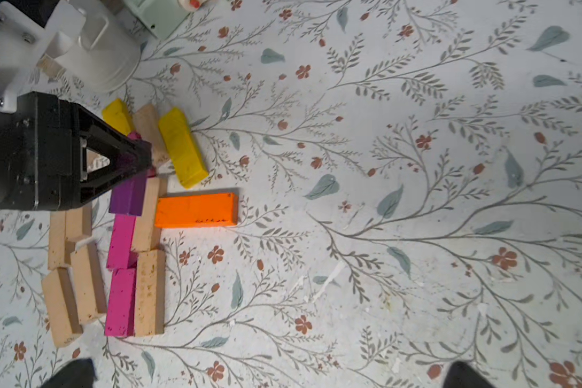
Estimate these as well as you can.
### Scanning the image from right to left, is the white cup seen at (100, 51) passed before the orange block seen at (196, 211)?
no

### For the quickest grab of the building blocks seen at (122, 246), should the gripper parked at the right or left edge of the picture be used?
left

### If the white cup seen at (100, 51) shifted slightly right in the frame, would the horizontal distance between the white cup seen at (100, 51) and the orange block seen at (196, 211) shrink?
yes

